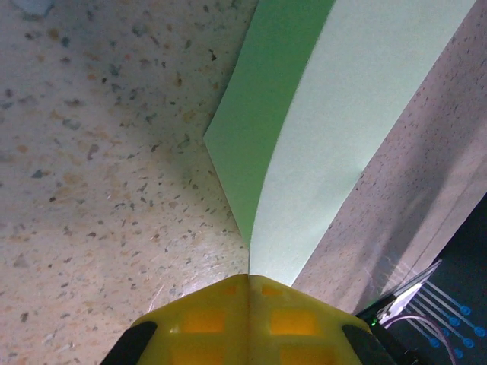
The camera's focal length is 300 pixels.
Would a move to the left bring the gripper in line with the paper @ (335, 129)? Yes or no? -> No.
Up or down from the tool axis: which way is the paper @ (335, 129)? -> Up.
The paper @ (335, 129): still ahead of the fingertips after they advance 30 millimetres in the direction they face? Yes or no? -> Yes.
